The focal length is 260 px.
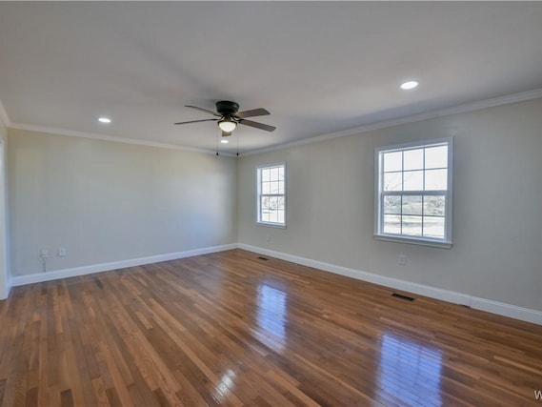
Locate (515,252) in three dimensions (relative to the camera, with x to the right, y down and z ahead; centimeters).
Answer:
(271, 54, 288)

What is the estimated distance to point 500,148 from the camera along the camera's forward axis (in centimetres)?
298

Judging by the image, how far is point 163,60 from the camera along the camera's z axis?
2.17m

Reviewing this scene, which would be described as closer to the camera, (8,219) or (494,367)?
(494,367)

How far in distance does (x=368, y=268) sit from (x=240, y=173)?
387cm

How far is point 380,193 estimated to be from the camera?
404cm

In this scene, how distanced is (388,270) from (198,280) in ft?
9.66

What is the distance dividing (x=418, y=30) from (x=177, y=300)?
3.68m

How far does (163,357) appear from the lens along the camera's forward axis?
2227 mm

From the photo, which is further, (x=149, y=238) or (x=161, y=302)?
(x=149, y=238)

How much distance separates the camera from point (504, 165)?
2.96 meters

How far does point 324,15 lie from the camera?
1628 millimetres

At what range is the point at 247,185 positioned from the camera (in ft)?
21.5

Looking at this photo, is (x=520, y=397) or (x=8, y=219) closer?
(x=520, y=397)

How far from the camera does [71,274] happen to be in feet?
14.7

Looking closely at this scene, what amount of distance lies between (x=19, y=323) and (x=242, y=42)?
3615 millimetres

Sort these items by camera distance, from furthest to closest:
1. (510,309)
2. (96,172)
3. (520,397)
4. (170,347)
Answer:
(96,172) → (510,309) → (170,347) → (520,397)

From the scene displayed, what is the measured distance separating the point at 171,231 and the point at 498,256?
5.42 m

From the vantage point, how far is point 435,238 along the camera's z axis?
349 centimetres

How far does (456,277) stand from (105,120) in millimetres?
5221

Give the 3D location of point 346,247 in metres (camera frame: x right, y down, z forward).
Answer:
(1.28, 0.74, 4.47)

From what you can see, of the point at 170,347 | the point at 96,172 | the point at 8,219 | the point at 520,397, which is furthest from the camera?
the point at 96,172

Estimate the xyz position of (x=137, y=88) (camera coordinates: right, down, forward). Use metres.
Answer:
(-1.35, -1.17, 2.71)
